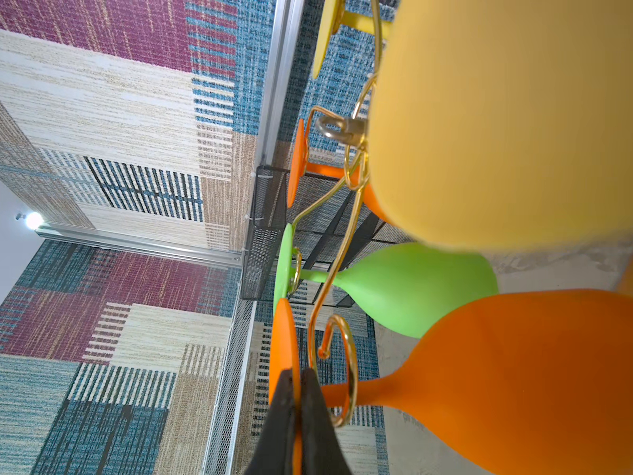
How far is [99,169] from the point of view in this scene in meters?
0.510

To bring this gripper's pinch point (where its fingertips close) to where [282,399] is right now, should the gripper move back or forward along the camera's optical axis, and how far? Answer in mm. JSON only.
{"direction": "back", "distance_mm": 17}

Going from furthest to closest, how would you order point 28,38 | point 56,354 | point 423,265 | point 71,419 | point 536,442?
point 56,354, point 71,419, point 28,38, point 423,265, point 536,442

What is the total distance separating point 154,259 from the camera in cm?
74.0

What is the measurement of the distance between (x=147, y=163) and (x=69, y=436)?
1.787 feet

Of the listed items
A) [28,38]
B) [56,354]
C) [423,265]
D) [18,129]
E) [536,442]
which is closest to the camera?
[536,442]

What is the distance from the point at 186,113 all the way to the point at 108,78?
0.368 feet

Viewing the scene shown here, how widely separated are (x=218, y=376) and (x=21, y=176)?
60.2cm

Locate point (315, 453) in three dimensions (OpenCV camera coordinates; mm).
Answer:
(0, 46, 62)

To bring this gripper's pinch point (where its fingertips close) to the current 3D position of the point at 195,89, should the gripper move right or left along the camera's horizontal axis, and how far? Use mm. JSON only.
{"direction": "left", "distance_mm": 178}

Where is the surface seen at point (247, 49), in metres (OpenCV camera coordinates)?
(-0.096, -0.241, 0.357)

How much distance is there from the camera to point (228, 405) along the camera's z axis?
0.592 metres

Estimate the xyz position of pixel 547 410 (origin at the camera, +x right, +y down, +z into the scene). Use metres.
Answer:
(0.082, 0.058, 0.102)

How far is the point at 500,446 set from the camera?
0.343ft

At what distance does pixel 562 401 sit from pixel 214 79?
18.15 inches

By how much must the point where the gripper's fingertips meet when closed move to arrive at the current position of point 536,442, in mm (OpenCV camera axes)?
(86, 19, 8)

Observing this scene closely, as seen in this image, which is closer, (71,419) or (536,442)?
(536,442)

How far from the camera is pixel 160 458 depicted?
0.542 m

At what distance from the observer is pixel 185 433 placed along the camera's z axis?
57.6 cm

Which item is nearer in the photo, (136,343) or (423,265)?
(423,265)

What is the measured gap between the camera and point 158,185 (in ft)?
1.811

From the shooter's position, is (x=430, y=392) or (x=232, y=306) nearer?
(x=430, y=392)

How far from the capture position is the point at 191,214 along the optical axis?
2.088ft

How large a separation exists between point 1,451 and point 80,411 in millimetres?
126

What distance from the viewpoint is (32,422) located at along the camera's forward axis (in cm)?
50.3

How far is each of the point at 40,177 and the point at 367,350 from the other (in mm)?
889

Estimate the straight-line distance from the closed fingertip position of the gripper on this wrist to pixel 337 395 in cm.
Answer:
2.3
